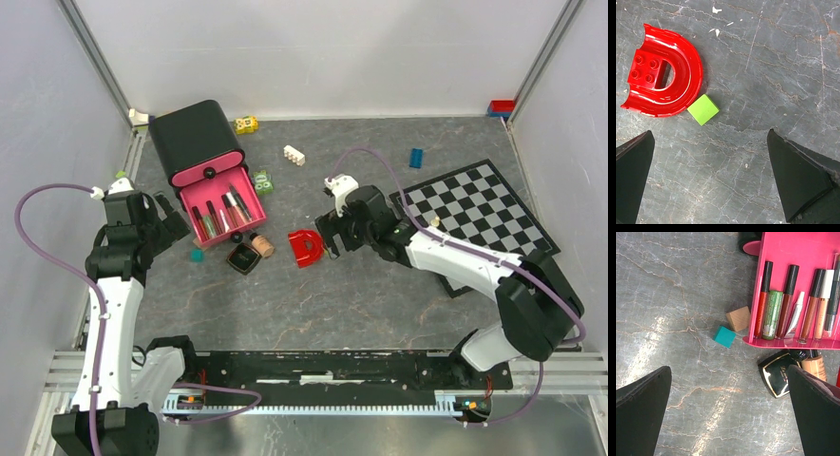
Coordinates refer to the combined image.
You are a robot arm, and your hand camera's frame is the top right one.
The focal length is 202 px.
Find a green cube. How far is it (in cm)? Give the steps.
Location: (703, 109)
Endpoints: (694, 118), (712, 101)
Span in the image = sqrt((712 - 694)^2 + (118 - 101)^2) = 25 px
Real span: about 2.6 cm
Distance = focal length * real span / span in the image = 202 * 2.6 / 25 = 21.0 cm
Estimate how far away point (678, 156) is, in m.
0.24
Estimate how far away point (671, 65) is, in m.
0.22
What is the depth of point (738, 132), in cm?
23.6
